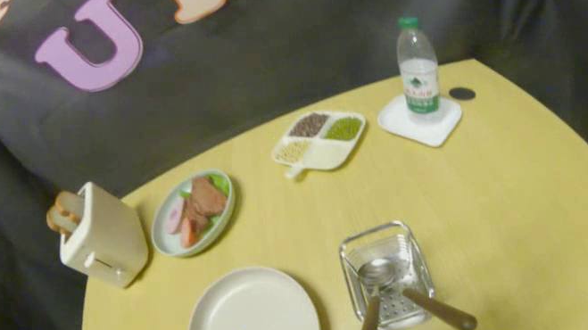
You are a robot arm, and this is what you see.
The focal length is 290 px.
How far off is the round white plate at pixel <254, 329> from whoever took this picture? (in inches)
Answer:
12.6 inches
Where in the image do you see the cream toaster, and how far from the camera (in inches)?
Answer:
<103, 235>, 17.8 inches
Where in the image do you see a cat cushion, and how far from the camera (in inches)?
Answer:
not visible
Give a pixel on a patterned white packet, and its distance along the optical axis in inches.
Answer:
can't see any patterned white packet
